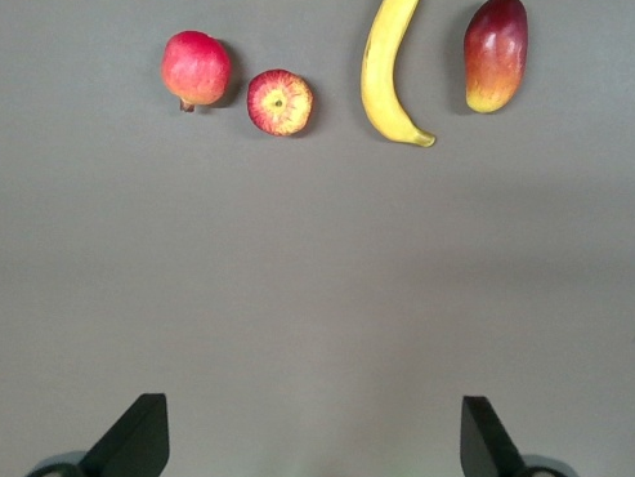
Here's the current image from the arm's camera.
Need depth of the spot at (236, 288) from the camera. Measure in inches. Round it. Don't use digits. Twenty-six inches
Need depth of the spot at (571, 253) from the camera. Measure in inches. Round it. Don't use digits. Twenty-four inches
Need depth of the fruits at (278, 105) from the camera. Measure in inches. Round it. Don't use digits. Twenty-two inches
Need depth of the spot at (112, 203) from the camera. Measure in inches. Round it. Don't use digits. Twenty-six inches
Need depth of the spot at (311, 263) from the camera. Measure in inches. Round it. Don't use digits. Twenty-six inches
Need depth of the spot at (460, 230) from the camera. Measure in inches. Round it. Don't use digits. Twenty-four inches
